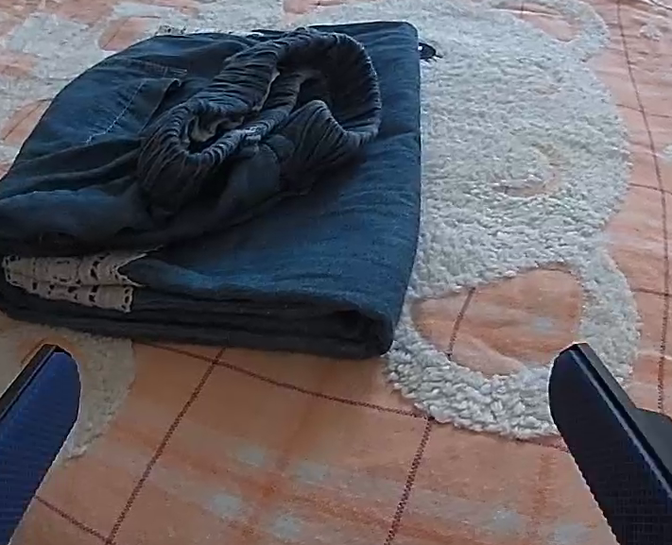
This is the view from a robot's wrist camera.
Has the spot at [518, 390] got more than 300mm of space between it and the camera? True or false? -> false
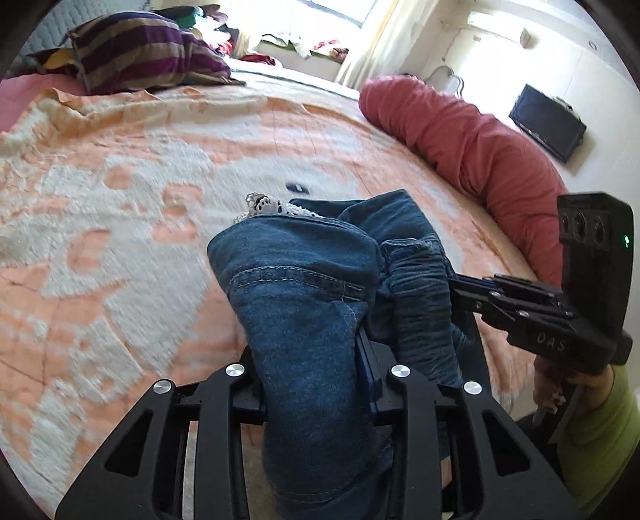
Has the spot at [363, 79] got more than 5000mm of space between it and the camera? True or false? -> false
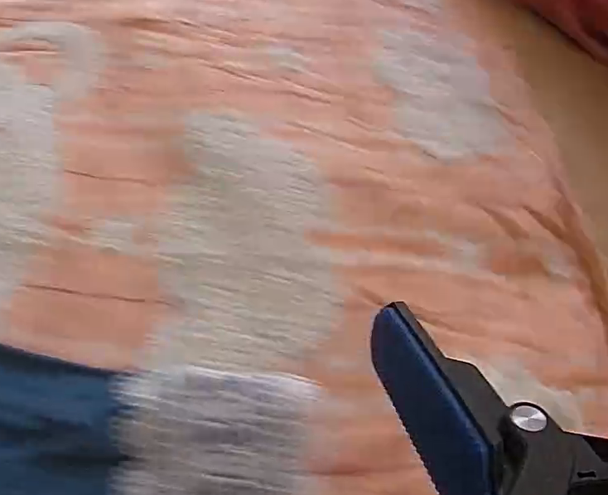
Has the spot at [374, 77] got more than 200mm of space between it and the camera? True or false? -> true
